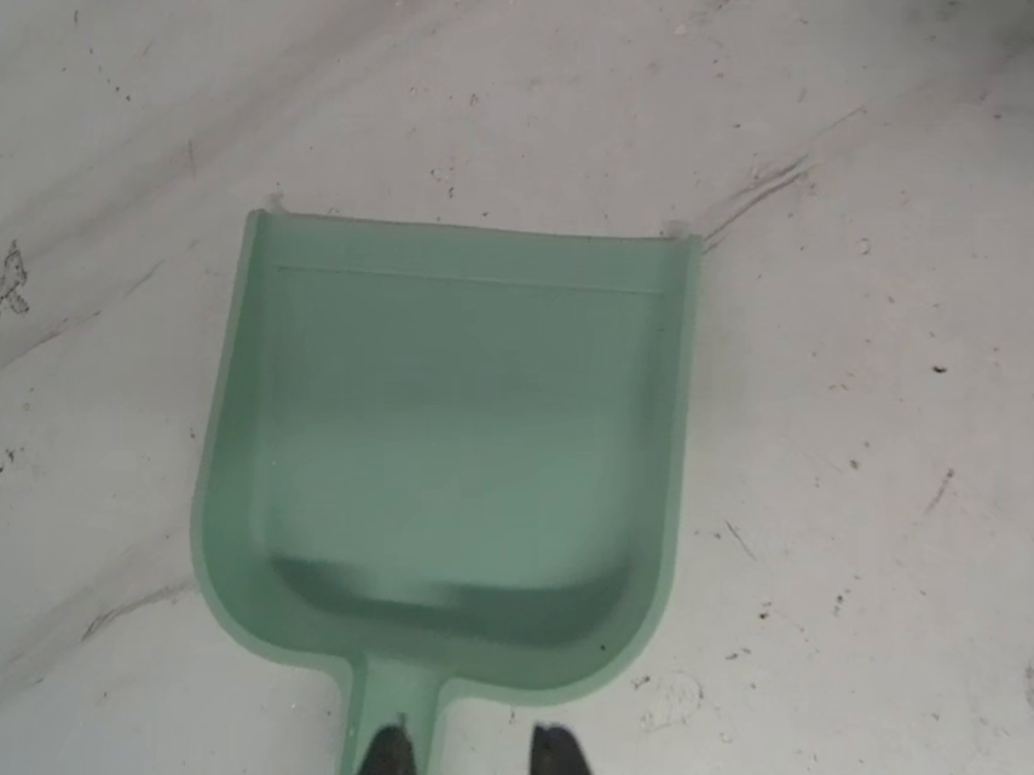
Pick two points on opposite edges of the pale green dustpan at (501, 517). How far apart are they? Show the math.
Actual size ≈ 15.1 cm
Edge pixels: (197, 492), (674, 532)
Size in the image = √((674 - 197)² + (532 - 492)²) = 479 px
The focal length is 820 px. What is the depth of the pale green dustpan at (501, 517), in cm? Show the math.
Distance from the camera = focal length × actual size / size in the image = 820 × 15.1 / 479 = 25.8 cm
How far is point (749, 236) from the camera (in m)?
0.246
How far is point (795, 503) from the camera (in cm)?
23.3
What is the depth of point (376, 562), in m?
0.256
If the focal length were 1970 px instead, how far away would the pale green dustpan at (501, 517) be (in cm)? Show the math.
Distance from the camera = focal length × actual size / size in the image = 1970 × 15.1 / 479 = 62.1 cm
